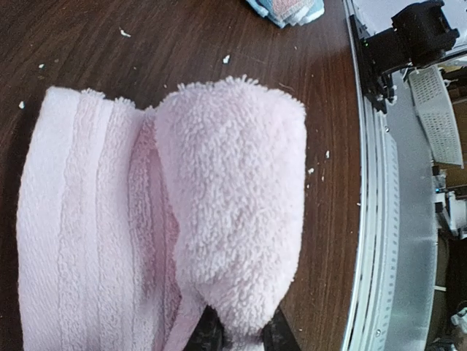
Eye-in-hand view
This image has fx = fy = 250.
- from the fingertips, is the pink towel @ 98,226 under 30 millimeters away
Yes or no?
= no
